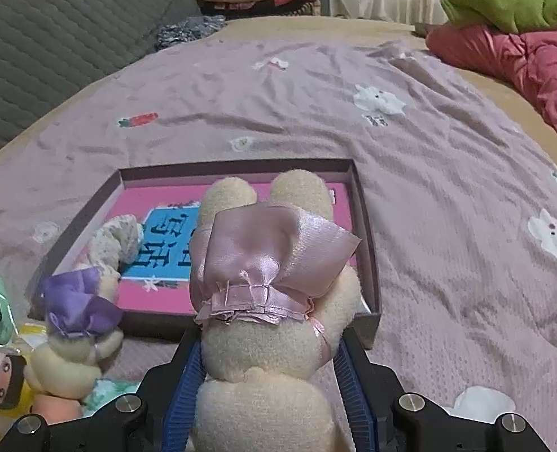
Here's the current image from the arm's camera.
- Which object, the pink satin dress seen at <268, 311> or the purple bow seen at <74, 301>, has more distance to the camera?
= purple bow
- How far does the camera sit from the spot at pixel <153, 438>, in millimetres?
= 65
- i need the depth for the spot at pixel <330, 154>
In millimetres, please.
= 444
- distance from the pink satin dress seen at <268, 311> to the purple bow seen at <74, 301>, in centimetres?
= 16.8
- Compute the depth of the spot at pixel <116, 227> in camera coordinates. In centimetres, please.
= 27.3
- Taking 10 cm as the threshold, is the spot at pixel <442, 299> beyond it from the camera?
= yes
